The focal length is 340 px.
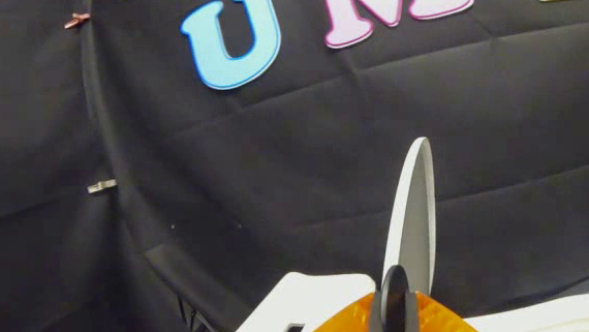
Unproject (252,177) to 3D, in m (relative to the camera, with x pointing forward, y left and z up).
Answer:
(0.859, 0.108, -0.033)

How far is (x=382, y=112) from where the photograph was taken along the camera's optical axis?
0.685 metres

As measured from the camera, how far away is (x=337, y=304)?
0.452m

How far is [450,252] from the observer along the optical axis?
710mm

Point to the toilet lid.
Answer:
(411, 217)

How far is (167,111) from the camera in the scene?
93.7 cm

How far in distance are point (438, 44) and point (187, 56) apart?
2.155 feet

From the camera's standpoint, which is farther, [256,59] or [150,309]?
[150,309]

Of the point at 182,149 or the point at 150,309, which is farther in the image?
the point at 150,309

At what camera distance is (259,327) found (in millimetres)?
441

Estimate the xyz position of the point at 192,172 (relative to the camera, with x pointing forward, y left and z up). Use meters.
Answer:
(0.948, 0.296, -0.021)

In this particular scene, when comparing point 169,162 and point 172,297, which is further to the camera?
point 172,297

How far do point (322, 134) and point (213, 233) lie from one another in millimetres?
484

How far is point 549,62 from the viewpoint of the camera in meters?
0.527

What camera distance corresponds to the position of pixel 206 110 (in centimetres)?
87.8

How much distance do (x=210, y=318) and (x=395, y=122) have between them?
947 millimetres

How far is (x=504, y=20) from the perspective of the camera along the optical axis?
544 millimetres

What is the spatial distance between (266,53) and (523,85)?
0.586 metres
